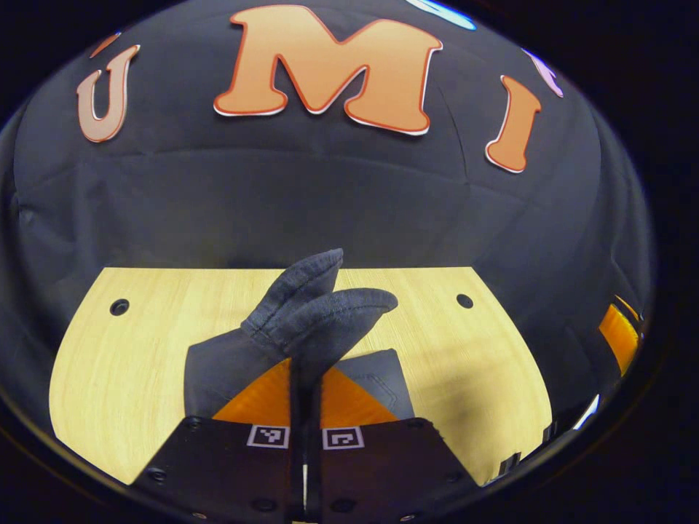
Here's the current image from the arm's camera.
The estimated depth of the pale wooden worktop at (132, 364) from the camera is 22.0cm.
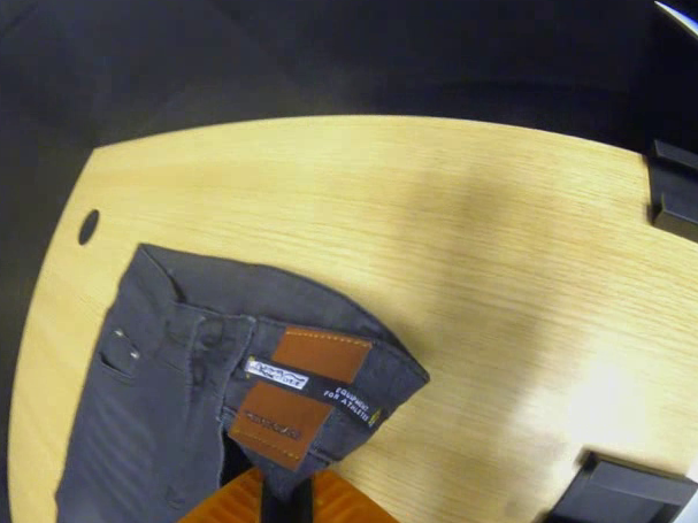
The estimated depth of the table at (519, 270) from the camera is 20.4cm.
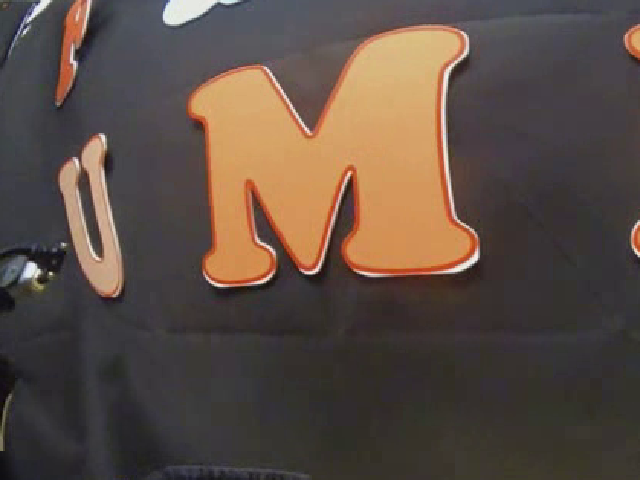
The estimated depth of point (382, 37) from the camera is 49.4cm.
